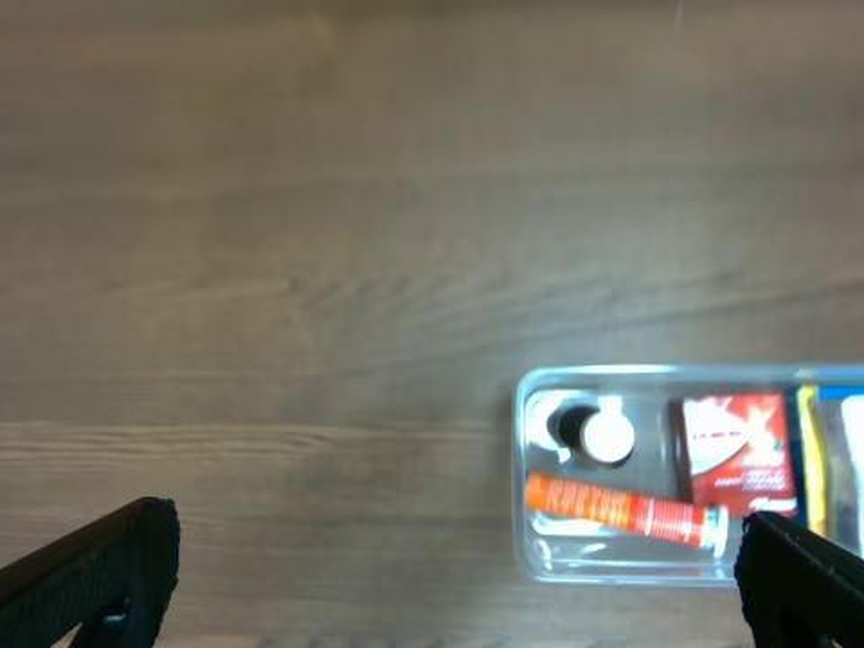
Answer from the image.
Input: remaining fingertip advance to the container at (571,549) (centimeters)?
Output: Around 25.6 cm.
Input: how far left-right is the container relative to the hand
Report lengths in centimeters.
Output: 8.8 cm right.
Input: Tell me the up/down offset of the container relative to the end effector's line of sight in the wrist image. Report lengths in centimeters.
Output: 27.8 cm down.
